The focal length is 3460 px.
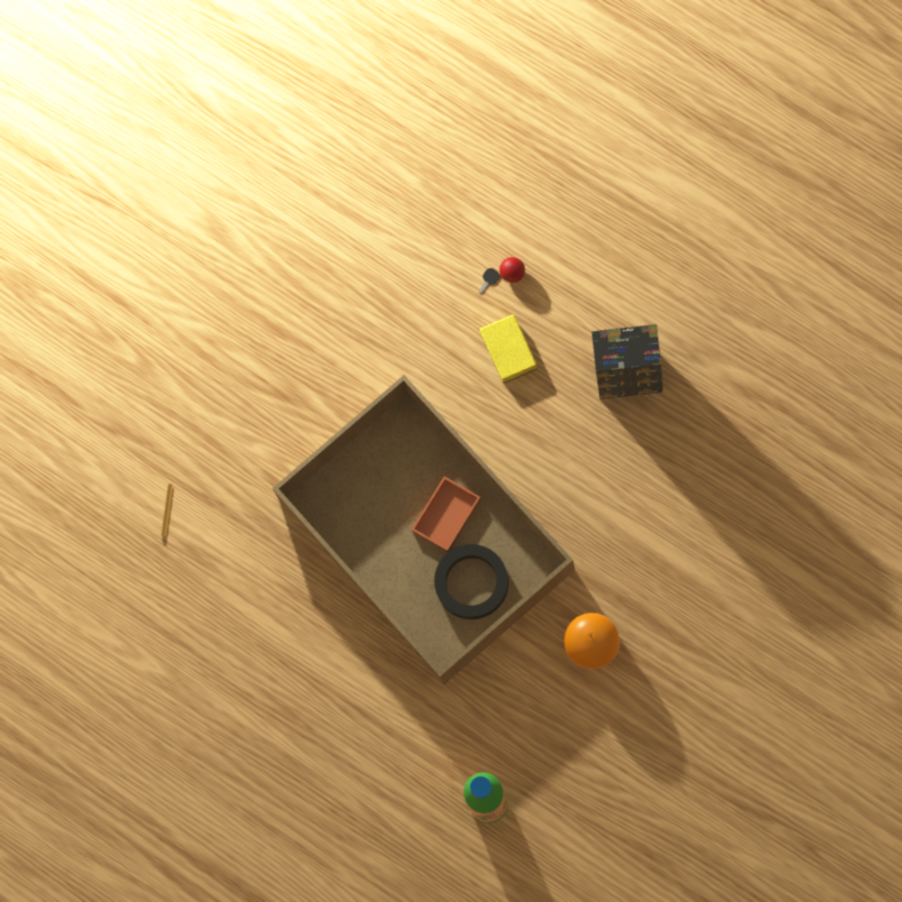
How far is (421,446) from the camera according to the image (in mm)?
5204

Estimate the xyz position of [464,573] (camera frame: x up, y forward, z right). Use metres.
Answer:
(-0.182, 5.153, 0.021)

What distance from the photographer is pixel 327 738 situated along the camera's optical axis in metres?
5.11

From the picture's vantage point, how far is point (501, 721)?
5099 mm

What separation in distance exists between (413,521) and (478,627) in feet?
0.62

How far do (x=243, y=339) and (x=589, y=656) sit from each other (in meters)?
0.73

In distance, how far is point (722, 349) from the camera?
5207mm

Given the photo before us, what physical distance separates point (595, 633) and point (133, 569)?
0.71 metres

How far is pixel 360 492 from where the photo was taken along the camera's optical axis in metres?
5.19

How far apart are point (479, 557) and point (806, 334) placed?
1.965ft

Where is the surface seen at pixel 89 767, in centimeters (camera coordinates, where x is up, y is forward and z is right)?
(-46.9, 512.9, -53.6)

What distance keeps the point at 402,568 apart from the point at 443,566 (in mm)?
67

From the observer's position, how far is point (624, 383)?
512.7 centimetres

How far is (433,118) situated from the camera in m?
5.33

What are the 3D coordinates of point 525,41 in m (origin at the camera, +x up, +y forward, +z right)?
(0.633, 5.346, 0.115)

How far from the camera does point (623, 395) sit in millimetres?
5193

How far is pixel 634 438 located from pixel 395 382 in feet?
1.21

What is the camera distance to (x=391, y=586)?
16.917ft
